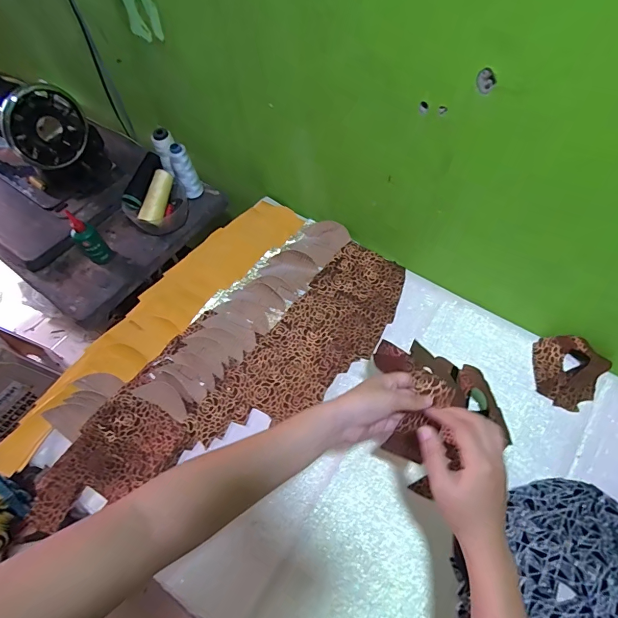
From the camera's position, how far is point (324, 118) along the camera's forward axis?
1.908 feet

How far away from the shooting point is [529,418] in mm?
554

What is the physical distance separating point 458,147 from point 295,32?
0.846 ft

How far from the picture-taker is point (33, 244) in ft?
2.574

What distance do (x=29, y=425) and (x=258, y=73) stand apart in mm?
639

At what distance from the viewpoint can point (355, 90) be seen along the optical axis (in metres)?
0.506

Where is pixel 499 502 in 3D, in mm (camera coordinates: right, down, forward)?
(170, 173, 333)

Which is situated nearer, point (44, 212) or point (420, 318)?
point (420, 318)

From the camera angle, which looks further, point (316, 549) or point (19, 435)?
point (19, 435)

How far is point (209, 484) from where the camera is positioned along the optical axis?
324 millimetres

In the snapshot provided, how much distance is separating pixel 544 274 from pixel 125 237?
2.491 ft

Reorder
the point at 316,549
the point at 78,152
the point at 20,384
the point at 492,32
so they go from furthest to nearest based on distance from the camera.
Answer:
1. the point at 20,384
2. the point at 78,152
3. the point at 316,549
4. the point at 492,32

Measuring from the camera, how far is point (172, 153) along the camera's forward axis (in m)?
0.761

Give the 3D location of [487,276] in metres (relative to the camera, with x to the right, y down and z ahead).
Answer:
(0.280, -0.050, 0.600)

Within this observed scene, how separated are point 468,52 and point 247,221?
1.562ft

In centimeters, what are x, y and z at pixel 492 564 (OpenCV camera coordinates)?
(15.2, 21.2, 30.8)

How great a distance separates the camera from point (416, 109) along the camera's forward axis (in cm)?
48.0

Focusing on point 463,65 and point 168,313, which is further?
point 168,313

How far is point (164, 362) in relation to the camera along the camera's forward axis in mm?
619

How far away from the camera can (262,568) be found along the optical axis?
47.5 cm

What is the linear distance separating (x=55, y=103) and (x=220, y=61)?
1.049ft

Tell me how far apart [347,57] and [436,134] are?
0.143 meters

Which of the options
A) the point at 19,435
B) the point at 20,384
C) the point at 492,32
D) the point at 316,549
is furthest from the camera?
the point at 20,384
